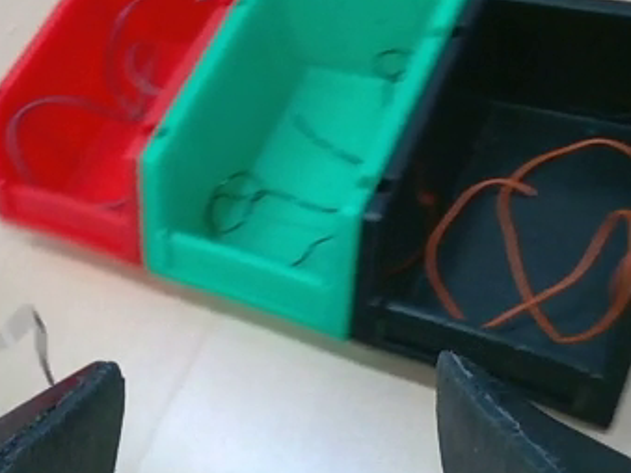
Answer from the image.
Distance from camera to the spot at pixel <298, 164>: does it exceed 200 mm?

Yes.

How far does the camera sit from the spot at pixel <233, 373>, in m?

Looks like 0.383 m.

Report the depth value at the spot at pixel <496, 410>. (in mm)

Estimated at 109 mm.

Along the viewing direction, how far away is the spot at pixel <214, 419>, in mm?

It's about 372 mm away.

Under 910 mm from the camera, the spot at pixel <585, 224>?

Yes.

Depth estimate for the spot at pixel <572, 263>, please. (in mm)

Around 362 mm.

